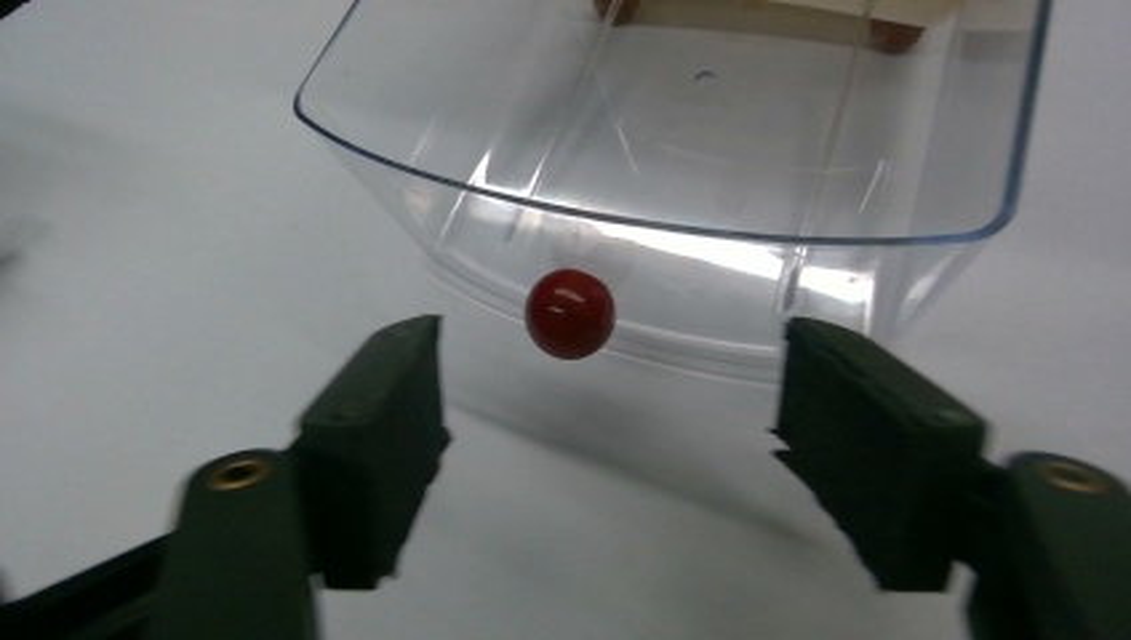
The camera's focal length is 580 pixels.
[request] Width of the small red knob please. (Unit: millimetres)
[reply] My estimate is 16 millimetres.
